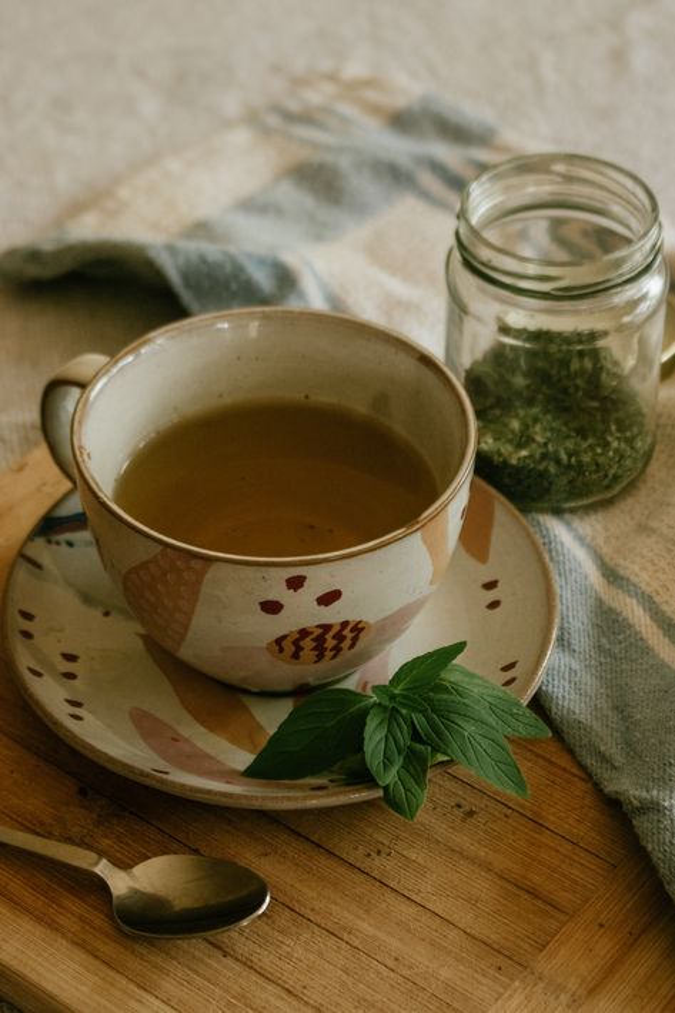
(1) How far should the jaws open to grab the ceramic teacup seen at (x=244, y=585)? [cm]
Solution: 10.9
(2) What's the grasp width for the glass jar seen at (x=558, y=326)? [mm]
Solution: 63
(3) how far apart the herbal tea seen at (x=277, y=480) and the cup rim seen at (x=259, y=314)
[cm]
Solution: 4.7
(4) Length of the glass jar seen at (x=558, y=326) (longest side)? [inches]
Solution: 4.1
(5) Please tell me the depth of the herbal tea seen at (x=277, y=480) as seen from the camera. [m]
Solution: 0.600
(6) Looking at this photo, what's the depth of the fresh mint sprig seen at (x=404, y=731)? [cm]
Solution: 53.3
